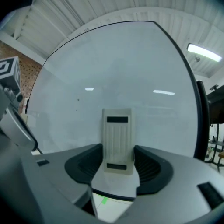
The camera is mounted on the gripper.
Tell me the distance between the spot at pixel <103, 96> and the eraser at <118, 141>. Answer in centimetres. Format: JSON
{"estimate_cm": 10.0}
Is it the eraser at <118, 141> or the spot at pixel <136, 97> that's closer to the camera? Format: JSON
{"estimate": "eraser at <118, 141>"}
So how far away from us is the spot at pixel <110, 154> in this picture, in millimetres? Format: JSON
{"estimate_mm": 90}
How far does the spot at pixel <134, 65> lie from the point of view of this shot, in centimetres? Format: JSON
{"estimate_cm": 14.0}
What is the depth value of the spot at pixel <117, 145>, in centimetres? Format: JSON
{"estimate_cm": 8.8}
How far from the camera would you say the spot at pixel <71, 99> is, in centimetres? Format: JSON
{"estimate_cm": 17.2}
